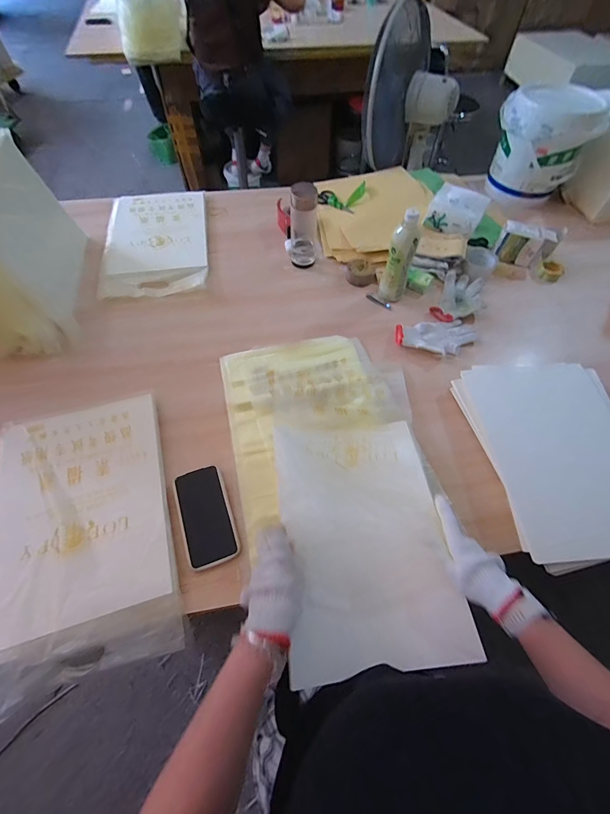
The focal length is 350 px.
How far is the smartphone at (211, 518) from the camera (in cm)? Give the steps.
Edge pixels: (193, 471), (217, 565)
Physical size across the view ≈ 16.8 cm
Size in pixels = √((217 - 193)² + (565 - 471)²) = 97 px
Depth = focal length · physical size / size in pixels = 350 · 16.8 / 97 = 60.6 cm
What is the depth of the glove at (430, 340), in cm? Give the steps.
Edge pixels: (394, 339), (476, 337)
Physical size across the view ≈ 19.2 cm
Size in pixels = √((476 - 394)² + (339 - 337)²) = 82 px
Depth = focal length · physical size / size in pixels = 350 · 19.2 / 82 = 82.0 cm
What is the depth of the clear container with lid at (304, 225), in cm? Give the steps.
Edge pixels: (303, 182), (301, 269)
Physical size across the view ≈ 22.3 cm
Size in pixels = √((303 - 301)² + (269 - 182)²) = 87 px
Depth = focal length · physical size / size in pixels = 350 · 22.3 / 87 = 89.7 cm
